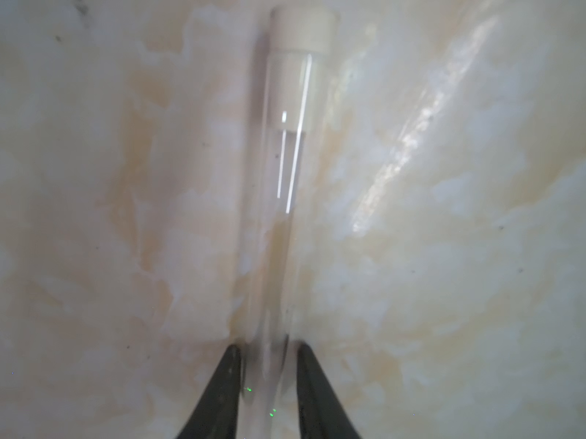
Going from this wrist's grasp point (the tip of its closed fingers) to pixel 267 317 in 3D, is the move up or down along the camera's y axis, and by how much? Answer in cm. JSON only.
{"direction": "up", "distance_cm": 1.7}

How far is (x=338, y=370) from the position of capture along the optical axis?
100mm

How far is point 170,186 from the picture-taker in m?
0.072

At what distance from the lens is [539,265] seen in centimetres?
8.7

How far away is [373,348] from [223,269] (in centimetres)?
6.3

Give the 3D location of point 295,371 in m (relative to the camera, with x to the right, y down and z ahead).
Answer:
(0.000, 0.057, 0.100)

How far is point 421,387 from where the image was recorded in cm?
10.4

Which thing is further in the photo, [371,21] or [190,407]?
[190,407]

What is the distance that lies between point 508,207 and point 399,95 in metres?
0.046

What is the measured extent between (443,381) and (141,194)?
0.421 ft

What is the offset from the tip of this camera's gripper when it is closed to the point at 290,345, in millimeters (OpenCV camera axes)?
(10, -5, 1)

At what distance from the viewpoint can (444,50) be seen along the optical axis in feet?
0.212

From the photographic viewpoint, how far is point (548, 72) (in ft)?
0.222

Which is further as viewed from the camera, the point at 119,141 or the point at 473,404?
the point at 473,404

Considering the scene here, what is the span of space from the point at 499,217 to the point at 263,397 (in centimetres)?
10.5

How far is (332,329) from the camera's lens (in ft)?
0.304

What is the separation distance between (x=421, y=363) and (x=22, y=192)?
0.151 metres

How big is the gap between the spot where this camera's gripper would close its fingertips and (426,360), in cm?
6.2

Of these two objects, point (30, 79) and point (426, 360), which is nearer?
point (30, 79)

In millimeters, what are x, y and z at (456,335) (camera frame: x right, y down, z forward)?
(58, 39, 96)

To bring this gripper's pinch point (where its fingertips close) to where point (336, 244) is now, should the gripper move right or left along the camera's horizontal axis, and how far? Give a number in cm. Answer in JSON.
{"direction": "right", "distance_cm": 2.5}

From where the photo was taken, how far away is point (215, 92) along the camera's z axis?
0.064 meters

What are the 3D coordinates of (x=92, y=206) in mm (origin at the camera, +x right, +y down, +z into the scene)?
(-65, -4, 73)

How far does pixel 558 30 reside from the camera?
0.213ft

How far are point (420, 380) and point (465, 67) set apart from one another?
101mm
